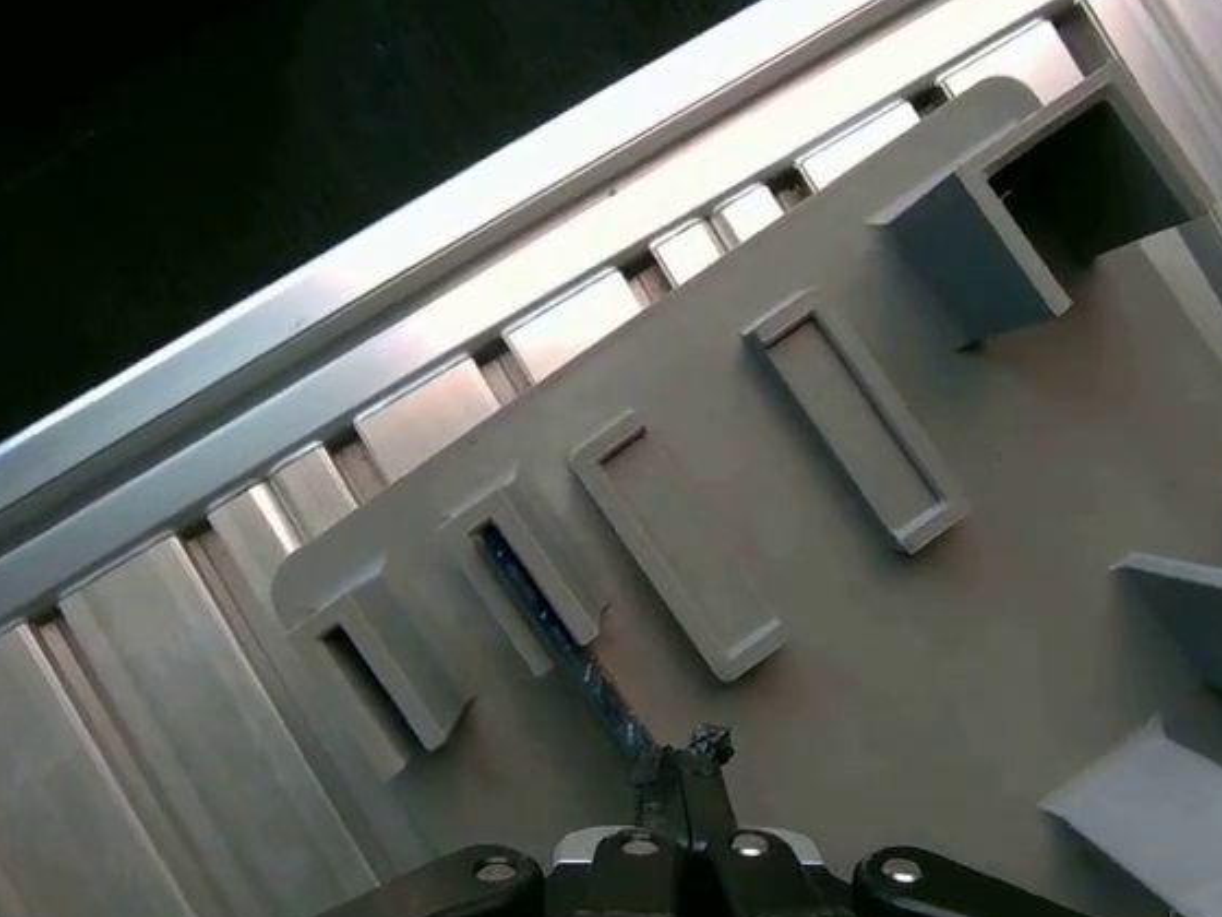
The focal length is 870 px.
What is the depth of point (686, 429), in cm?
19.3
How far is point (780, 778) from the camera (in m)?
0.192
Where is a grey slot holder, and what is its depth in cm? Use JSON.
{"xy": [828, 372], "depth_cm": 18.4}
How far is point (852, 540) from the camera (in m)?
0.193
